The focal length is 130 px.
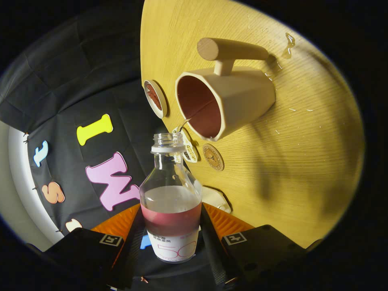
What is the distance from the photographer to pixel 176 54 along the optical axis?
0.274 meters

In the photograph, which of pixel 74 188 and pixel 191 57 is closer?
pixel 191 57

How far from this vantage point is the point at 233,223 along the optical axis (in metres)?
0.093

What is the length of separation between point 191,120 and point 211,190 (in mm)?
412

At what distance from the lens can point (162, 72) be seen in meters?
0.404

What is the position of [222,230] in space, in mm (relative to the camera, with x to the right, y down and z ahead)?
(26, 77, 84)

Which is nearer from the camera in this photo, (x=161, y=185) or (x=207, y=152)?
(x=161, y=185)

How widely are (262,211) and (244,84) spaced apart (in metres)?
0.323

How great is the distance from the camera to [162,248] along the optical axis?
0.326ft

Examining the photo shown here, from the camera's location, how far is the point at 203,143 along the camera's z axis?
41.4 centimetres

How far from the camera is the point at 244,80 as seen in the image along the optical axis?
8.9 centimetres

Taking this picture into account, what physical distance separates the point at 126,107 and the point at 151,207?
91.1cm

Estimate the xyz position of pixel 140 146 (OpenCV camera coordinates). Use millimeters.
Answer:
(-324, 5, 760)

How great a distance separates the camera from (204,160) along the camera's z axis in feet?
1.502

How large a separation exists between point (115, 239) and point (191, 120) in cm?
14.5

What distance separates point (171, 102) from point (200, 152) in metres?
0.251

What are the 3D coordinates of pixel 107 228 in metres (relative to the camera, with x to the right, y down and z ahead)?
(-0.067, 0.078, 0.070)

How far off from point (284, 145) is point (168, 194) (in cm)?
16.1

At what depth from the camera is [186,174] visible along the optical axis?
118mm

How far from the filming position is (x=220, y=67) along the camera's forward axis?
0.075 meters

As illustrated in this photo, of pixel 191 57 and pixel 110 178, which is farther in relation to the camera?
pixel 110 178

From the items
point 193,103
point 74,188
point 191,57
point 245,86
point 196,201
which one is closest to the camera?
point 245,86

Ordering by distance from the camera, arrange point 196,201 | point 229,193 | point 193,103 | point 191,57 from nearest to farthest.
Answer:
point 196,201, point 193,103, point 191,57, point 229,193
